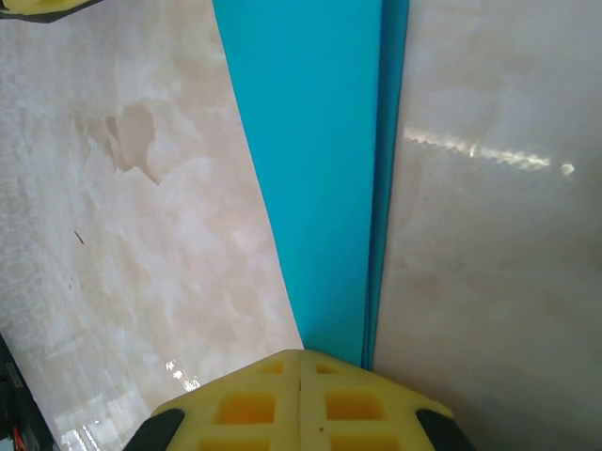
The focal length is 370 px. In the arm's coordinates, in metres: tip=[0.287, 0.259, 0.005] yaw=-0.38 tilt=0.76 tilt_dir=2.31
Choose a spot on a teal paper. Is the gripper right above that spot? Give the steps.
Teal paper: at (304, 58)
Where the gripper would land: (304, 368)
Offset right in the image ~ 0.005 m
Offset up in the image ~ 0.072 m
Image right, in the arm's axes = (cos(yaw), sin(yaw)) = (cos(-0.38), sin(-0.38)) = (0.929, -0.371)
Image up, in the arm's axes = (-sin(yaw), cos(yaw)) = (0.371, 0.929)
Move = offset right * image right + offset up * image up = 0.005 * (0.929, -0.371) + 0.072 * (0.371, 0.929) = (0.031, 0.065) m
New position = tip + move = (0.287, 0.259) + (0.031, 0.065) = (0.318, 0.324) m
Distance to move = sqrt(0.031**2 + 0.065**2) = 0.072 m
Lined up (within 0.02 m)? 0.072 >= 0.02, so no
